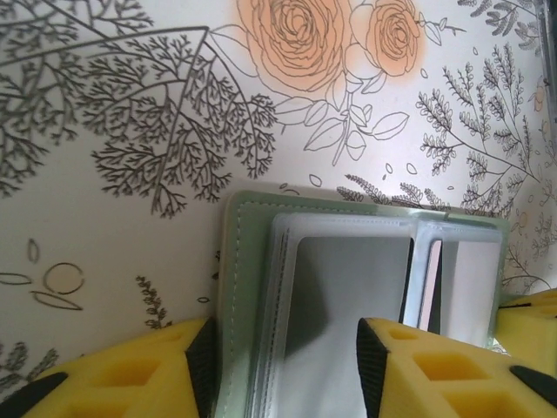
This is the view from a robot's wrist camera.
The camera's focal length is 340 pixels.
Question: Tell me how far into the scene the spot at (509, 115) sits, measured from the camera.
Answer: 17.0 cm, roughly.

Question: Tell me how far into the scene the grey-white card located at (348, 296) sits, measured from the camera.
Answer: 10.9 cm, roughly.

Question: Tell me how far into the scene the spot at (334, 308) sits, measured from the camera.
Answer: 10.6 cm, roughly.

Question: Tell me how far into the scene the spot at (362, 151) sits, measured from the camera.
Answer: 11.8 cm, roughly.

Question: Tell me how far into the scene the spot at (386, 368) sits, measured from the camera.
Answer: 6.8 cm, roughly.

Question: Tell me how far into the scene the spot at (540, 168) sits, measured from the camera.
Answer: 19.6 cm, roughly.

